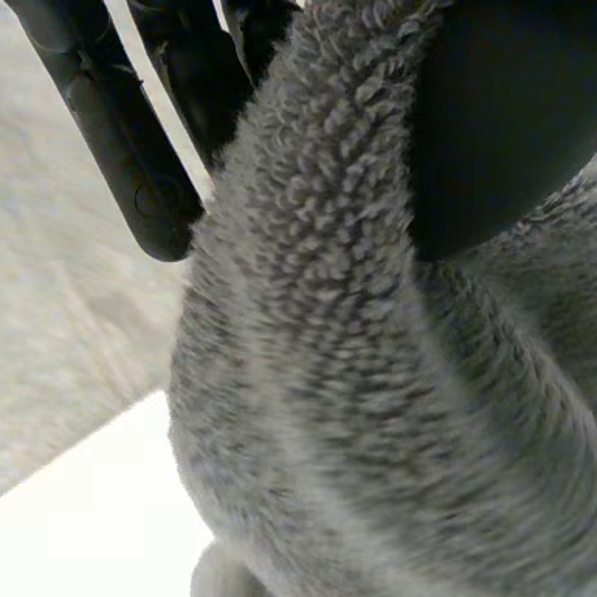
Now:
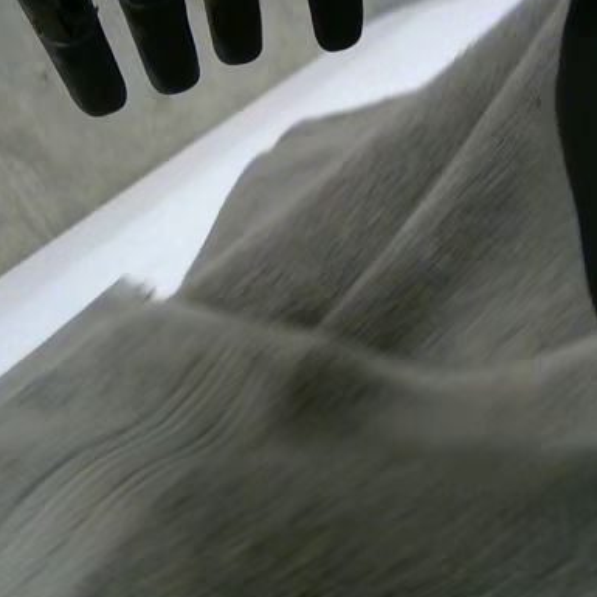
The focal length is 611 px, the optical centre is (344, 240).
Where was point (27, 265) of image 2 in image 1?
[103, 440]
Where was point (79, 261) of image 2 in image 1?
[148, 466]
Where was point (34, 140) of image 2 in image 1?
[129, 302]
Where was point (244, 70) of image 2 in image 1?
hidden
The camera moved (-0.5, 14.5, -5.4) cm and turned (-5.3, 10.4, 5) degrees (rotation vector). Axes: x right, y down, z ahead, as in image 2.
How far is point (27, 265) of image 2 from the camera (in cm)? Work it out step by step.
Same point in image 1: (103, 440)
Lens distortion: small
Without the rotation = (103, 440) rotated by (5.3, -10.4, -5) degrees = (-9, 420)
Shift in y = 420 - 265 = 155 px
Pixels from centre = 420 - 240 = 180 px
Depth = (focal length * move down - pixels from centre * move ahead) / shift = (611 * 14.5 - 180 * (-5.4)) / 155 = (8859.5 - (-972)) / 155 = 9831.5 / 155 = 63.4 cm
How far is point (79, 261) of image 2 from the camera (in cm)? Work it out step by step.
Same point in image 1: (148, 466)
Lens distortion: small
Without the rotation = (148, 466) rotated by (5.3, -10.4, -5) degrees = (45, 440)
Shift in y = 440 - 261 = 179 px
Pixels from centre = 440 - 240 = 200 px
Depth = (focal length * move down - pixels from centre * move ahead) / shift = (611 * 14.5 - 200 * (-5.4)) / 179 = (8859.5 - (-1080)) / 179 = 9939.5 / 179 = 55.5 cm
